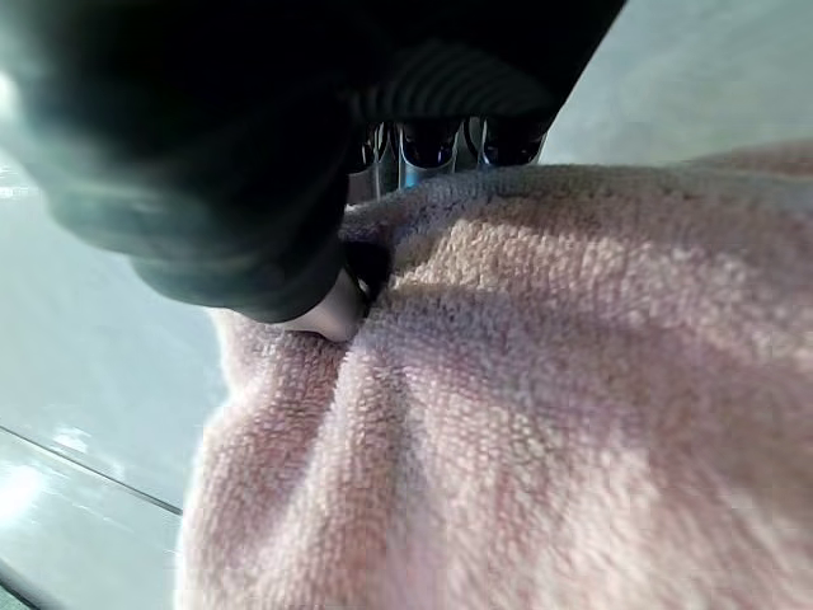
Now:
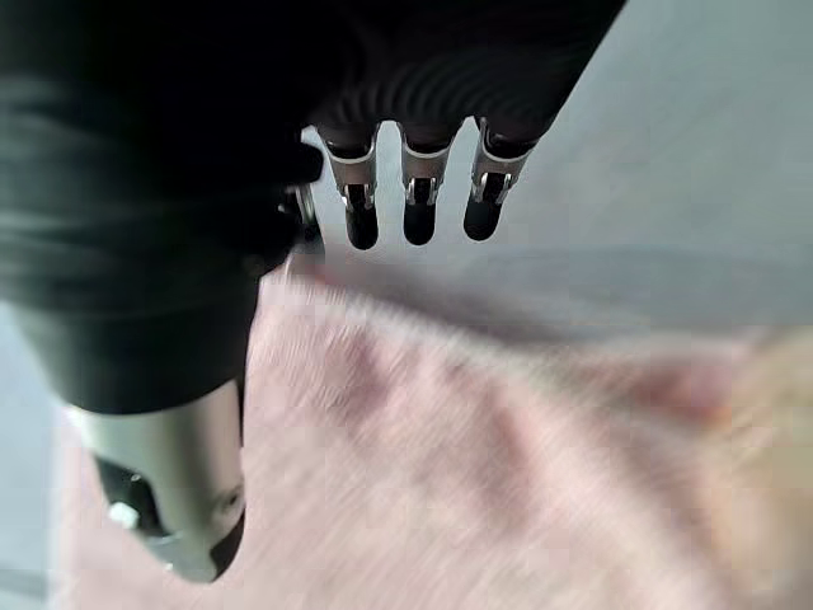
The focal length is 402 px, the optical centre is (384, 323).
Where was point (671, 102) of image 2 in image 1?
out of view
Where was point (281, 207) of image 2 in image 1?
on the gripper
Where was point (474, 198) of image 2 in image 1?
on the gripper
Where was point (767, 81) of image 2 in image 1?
out of view
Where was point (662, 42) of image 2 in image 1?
out of view
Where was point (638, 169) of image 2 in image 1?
out of view
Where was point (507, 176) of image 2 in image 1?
on the gripper
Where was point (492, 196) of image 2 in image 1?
on the gripper
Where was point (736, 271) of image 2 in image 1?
out of view
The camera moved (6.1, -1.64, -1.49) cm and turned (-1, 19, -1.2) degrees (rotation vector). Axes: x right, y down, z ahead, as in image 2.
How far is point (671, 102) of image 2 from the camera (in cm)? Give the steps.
Match in image 1: out of view, so can't triangulate
Estimated depth ≈ 24.9 cm
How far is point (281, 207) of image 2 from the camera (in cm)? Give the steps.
Match in image 1: it moves with the camera, so can't triangulate
Estimated depth ≈ 7.1 cm
